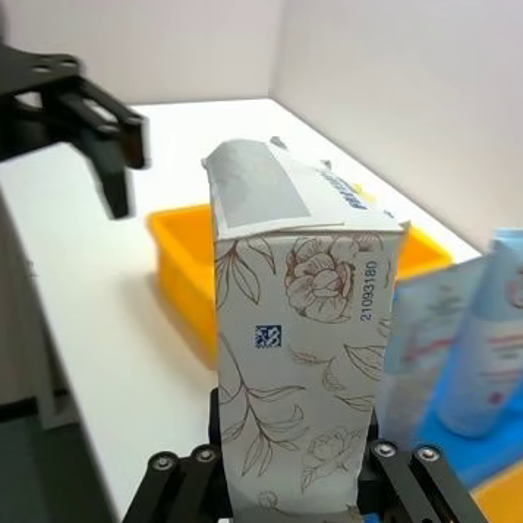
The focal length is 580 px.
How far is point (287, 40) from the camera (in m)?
0.920
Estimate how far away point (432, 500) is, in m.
0.146
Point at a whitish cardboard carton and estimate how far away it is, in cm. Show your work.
Location: (305, 252)
Endpoints: (219, 336), (388, 326)
Apparent size = √((388 - 219)² + (336 - 326)²) = 169 px
True size ≈ 3.5 cm
Depth = focal length · true size / apparent size = 580 · 3.5 / 169 = 12.0 cm
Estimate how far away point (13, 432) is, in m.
1.240
